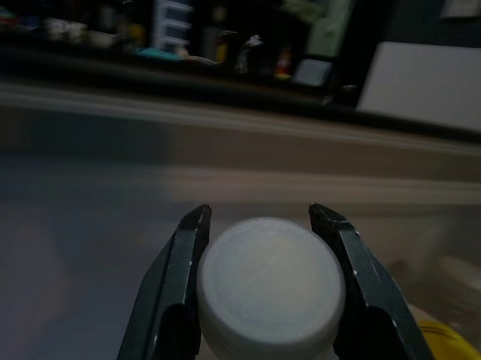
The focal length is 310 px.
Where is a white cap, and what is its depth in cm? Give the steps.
Pixel: (271, 280)
Edges: (198, 288), (344, 288)
Apparent span = 344 - 198 = 146 px
True span ≈ 3.4 cm
Depth = focal length * true span / apparent span = 310 * 3.4 / 146 = 7.2 cm
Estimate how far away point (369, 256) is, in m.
0.077
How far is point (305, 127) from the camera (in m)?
0.177
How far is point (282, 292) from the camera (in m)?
0.069
